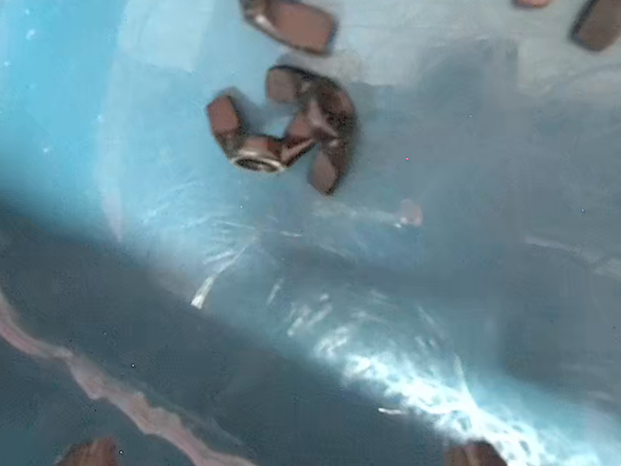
The point at <209, 70> is at a depth of 12 centimeters.
The distance from the wing nut near <328, 106> to the point at <249, 308> is 5 centimeters.
The estimated depth of the wing nut near <328, 106> from the camera is 12 centimeters.
The distance from the camera to the point at <249, 308> is 13 centimeters.
The distance between the lens and the point at <376, 157> is 12 centimeters.
Of the two, the point at <270, 10> and the point at <298, 444>, the farther is the point at <298, 444>.
